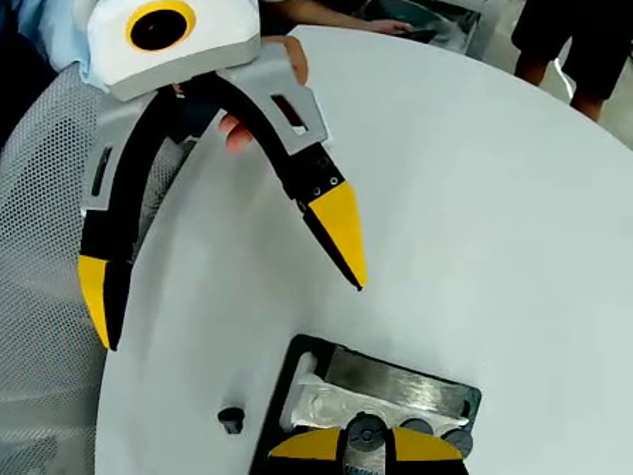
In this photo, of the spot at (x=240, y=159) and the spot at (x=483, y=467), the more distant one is the spot at (x=240, y=159).
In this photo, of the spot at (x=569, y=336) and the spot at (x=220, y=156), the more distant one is the spot at (x=220, y=156).
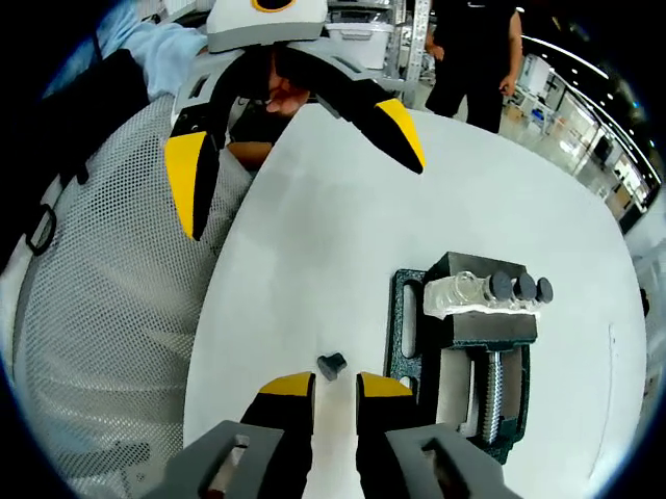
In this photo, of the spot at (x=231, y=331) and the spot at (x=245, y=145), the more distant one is the spot at (x=245, y=145).
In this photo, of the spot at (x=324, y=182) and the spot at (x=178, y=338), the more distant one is the spot at (x=324, y=182).
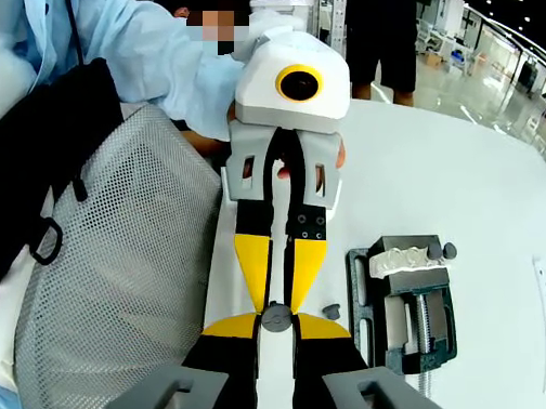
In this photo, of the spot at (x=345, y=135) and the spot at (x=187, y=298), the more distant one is the spot at (x=345, y=135).
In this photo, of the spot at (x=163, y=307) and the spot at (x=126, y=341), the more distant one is the spot at (x=163, y=307).
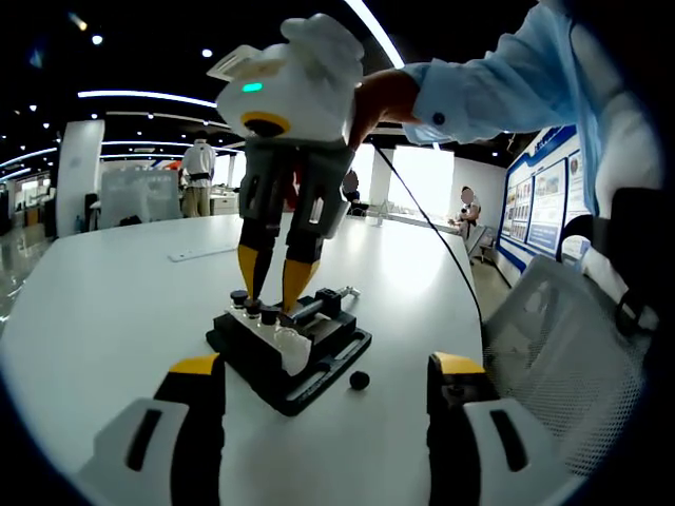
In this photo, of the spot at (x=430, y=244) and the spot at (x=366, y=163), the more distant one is the spot at (x=366, y=163).
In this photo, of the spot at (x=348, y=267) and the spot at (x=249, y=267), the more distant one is the spot at (x=348, y=267).
